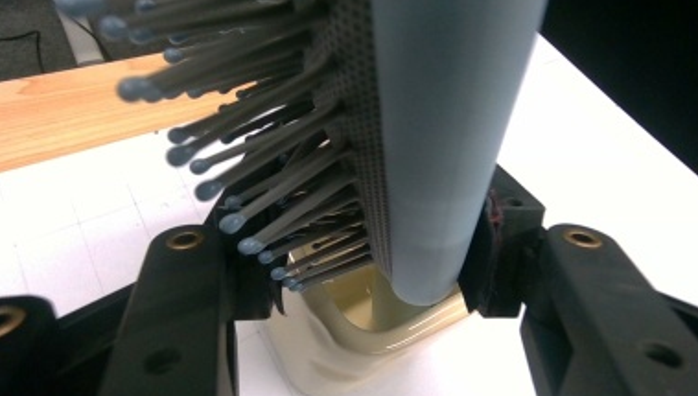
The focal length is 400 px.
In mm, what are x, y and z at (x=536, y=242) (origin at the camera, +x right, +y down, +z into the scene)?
(40, 10, 86)

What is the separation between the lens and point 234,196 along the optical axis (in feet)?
0.264

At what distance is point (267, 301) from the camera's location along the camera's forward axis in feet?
0.292

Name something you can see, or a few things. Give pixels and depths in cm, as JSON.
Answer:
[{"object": "blue hairbrush", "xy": [430, 118], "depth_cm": 5.4}]

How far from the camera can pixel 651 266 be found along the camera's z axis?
11.64 inches

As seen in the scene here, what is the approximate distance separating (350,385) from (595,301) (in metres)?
0.168

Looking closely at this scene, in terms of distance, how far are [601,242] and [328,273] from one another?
0.058 meters

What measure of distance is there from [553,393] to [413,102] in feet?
0.189

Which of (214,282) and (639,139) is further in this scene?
(639,139)

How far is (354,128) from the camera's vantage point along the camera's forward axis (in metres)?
0.064

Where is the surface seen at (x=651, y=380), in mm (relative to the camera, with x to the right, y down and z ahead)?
(38, 23, 51)

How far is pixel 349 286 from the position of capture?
0.228m

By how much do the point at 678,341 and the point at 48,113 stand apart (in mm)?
348

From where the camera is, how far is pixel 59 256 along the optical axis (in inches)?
8.21

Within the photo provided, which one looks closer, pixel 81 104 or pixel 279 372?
pixel 279 372

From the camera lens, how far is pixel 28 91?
0.927 ft

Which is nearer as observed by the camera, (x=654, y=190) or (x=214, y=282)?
(x=214, y=282)

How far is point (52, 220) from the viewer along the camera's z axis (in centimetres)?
21.8
